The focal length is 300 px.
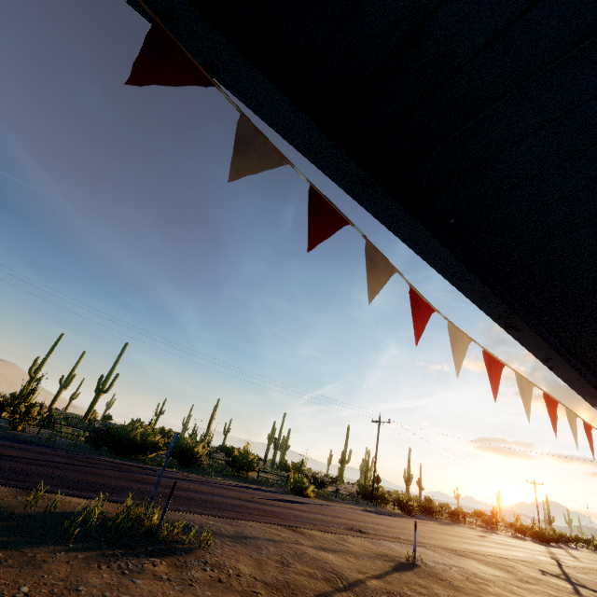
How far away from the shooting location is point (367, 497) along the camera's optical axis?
30.1m

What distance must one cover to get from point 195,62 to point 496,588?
47.0 ft

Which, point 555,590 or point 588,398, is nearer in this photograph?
point 588,398

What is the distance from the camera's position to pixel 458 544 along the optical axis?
16.0 metres

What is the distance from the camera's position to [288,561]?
258 inches

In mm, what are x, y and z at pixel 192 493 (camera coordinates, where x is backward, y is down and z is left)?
(-10617, 6951, 3766)

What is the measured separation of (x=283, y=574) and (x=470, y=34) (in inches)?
319

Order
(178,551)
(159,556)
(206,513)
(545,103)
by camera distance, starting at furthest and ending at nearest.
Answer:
(206,513), (178,551), (159,556), (545,103)

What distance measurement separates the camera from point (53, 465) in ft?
30.4

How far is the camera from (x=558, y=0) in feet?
4.76

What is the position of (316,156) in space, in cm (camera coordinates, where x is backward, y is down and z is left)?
(-213, -102, -13)

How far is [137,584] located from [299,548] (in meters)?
4.72

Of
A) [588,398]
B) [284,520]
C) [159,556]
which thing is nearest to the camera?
[588,398]

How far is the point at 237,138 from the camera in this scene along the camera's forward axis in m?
1.49

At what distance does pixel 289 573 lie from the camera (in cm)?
595

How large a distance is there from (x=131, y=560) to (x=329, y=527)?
861 cm

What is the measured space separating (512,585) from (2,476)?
15.6m

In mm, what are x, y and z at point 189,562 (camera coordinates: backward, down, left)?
(-5172, 4566, 1883)

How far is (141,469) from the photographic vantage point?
1310 centimetres

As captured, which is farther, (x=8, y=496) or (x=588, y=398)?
(x=8, y=496)

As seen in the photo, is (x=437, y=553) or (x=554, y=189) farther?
(x=437, y=553)

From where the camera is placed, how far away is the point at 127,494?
808 cm

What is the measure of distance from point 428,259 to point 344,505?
979 inches
